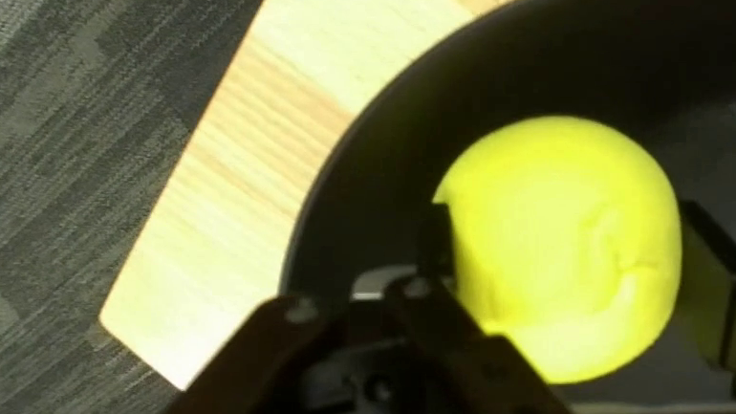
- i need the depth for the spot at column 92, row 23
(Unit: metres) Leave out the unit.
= 1.272
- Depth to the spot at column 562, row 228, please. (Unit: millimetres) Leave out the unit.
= 146
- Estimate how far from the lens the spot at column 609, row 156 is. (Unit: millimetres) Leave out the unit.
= 151
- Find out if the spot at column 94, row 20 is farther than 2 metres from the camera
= Nope.
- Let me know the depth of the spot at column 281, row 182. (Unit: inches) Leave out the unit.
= 9.1
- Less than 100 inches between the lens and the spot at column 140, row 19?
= Yep.
